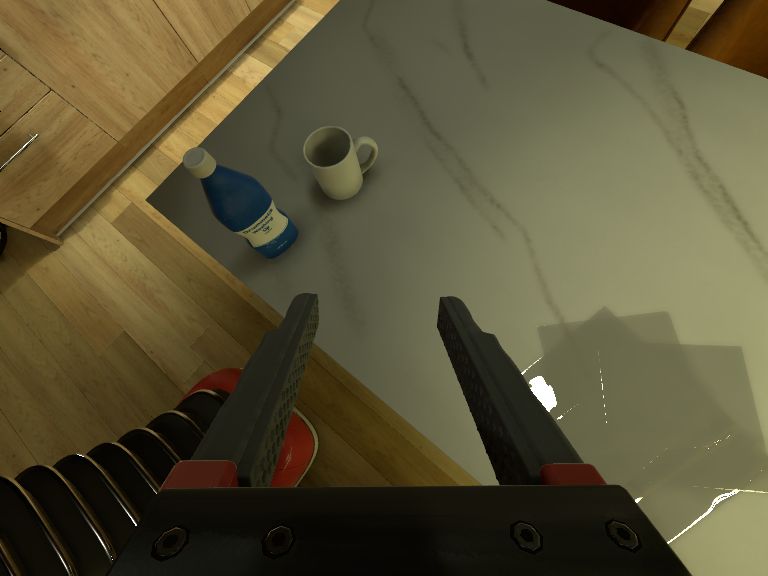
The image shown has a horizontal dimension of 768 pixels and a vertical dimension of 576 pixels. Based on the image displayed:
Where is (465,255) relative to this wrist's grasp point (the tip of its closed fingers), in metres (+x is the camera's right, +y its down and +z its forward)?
(0.133, -0.063, 0.371)

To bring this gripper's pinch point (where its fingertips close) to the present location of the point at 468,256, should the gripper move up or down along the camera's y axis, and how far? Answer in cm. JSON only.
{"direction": "up", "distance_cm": 6.2}

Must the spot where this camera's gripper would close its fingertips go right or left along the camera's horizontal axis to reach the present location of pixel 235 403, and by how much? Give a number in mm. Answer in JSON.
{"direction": "left", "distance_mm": 37}

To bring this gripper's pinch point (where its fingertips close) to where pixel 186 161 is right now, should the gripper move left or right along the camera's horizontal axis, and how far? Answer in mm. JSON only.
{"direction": "left", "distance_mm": 220}

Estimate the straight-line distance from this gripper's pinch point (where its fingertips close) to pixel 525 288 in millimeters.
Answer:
407

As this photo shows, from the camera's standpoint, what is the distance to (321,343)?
53.0 centimetres

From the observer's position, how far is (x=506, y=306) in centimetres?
50.7

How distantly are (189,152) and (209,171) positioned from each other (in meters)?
0.028

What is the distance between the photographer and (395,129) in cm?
62.9

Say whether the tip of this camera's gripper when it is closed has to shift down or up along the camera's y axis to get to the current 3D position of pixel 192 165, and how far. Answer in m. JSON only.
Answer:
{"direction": "up", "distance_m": 0.148}

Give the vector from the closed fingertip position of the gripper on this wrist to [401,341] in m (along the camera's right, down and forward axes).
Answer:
(0.029, 0.071, 0.346)

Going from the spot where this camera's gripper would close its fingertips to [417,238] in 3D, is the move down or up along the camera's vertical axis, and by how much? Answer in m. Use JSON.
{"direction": "up", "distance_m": 0.093}

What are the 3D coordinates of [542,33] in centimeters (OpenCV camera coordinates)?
(30.5, -49.0, 64.7)

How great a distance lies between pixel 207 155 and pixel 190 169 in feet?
0.080

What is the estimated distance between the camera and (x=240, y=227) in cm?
47.2

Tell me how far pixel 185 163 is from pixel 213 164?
28 millimetres

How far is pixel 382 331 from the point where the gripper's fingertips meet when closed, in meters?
0.359

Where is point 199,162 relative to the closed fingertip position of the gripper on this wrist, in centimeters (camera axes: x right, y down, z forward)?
(-20.3, -15.1, 20.7)

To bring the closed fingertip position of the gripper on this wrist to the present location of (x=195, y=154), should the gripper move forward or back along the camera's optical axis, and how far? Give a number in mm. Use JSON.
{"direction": "forward", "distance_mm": 211}

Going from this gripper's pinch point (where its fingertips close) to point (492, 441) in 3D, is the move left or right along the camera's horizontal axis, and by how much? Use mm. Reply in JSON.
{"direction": "right", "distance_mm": 33}
